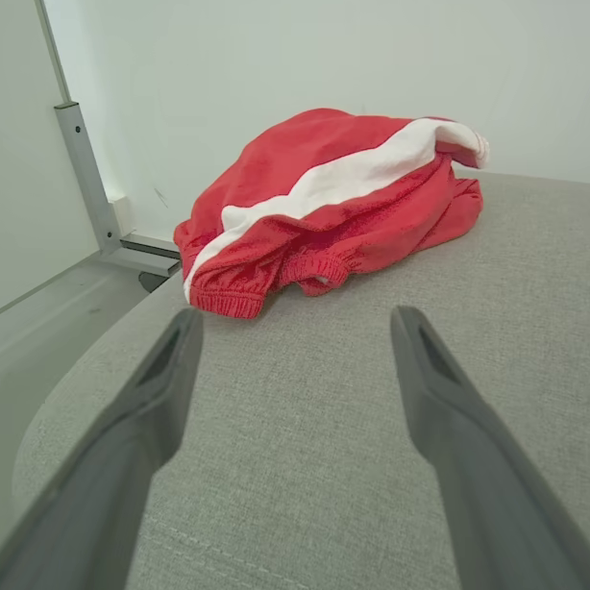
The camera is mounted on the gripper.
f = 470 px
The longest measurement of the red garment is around 9.7 inches.
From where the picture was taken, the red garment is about 13.2 inches away.
